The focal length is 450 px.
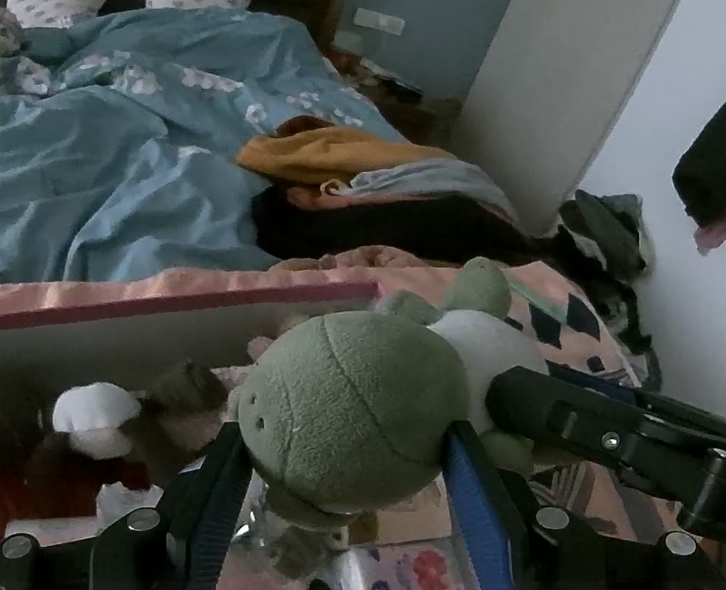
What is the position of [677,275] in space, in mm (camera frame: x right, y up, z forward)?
(1078, 77, 1281)

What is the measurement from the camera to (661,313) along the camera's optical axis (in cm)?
134.1

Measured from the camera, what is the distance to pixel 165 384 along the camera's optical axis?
0.21 meters

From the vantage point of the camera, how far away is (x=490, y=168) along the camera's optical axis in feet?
6.84

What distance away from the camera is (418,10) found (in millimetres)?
1784

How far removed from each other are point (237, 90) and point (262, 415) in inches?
39.35

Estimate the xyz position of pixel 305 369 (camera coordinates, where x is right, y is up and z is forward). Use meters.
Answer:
(-0.014, -0.018, 0.108)

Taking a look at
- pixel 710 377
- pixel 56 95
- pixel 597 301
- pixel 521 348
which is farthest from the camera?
pixel 597 301

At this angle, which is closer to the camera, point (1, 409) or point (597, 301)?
point (1, 409)

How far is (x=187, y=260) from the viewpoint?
0.51 meters

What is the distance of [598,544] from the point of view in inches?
2.49

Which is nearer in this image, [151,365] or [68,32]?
[151,365]

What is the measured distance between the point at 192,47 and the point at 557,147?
145.3 cm

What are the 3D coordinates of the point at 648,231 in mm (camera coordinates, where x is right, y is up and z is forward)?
(1022, 236, 1379)

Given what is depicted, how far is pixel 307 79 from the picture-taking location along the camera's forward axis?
1.21 m

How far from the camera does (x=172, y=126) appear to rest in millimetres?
779

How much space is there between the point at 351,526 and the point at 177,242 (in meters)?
0.42

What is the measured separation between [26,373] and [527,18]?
228.7 cm

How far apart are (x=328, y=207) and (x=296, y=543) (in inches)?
22.62

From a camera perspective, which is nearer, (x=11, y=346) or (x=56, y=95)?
(x=11, y=346)

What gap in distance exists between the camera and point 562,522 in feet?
0.23

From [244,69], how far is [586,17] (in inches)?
56.15

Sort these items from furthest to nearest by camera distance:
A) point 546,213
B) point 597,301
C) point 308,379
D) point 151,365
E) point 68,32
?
point 546,213
point 597,301
point 68,32
point 151,365
point 308,379
